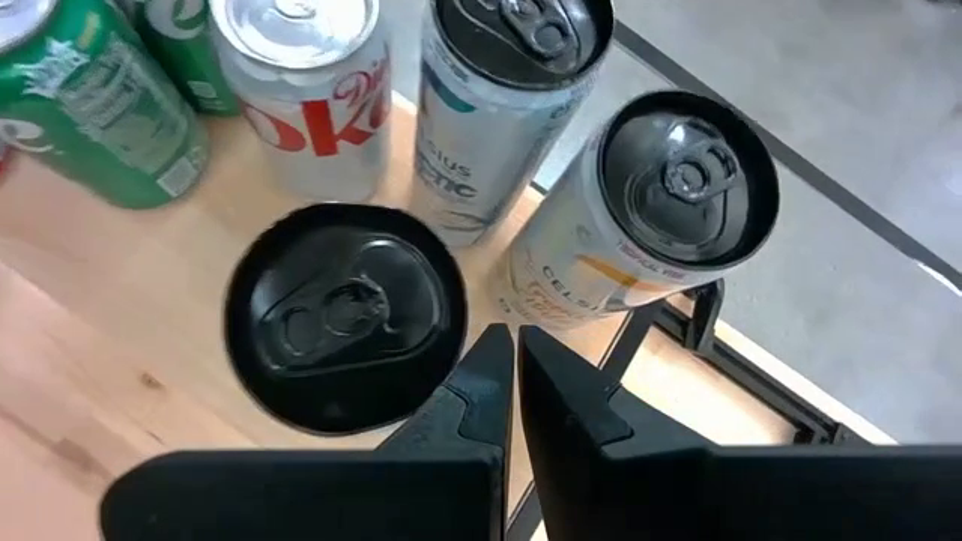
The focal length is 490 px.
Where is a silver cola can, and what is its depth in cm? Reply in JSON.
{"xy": [301, 68], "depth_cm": 16.1}
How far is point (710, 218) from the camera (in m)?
0.135
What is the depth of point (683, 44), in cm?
157.7
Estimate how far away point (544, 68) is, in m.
0.138
